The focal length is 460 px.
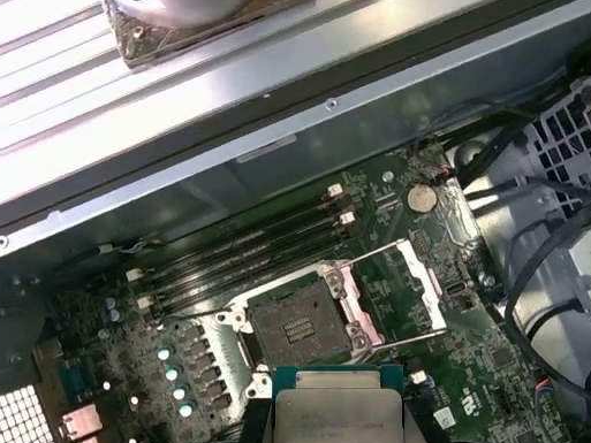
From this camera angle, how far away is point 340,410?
0.150 m

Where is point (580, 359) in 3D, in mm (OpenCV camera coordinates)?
(204, 99, 315)

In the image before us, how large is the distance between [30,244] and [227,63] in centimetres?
23.5

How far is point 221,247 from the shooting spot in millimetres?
323

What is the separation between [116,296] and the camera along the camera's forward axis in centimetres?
32.5

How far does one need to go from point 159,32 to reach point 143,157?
222mm

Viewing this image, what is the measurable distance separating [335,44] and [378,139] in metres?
0.115

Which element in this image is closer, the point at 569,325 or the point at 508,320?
the point at 508,320

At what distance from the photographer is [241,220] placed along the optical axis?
324mm

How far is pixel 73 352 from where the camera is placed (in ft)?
1.051

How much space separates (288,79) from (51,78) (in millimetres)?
188

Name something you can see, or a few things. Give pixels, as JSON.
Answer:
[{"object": "raised silvery cpu cover", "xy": [424, 287]}]

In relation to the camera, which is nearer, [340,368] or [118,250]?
[340,368]

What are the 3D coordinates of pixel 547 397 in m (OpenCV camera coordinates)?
(0.173, 0.121, 0.301)

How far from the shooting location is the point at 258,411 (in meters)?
0.143

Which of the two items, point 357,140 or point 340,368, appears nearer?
point 340,368

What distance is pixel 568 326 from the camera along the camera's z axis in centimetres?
31.8

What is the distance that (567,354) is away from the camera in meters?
0.315
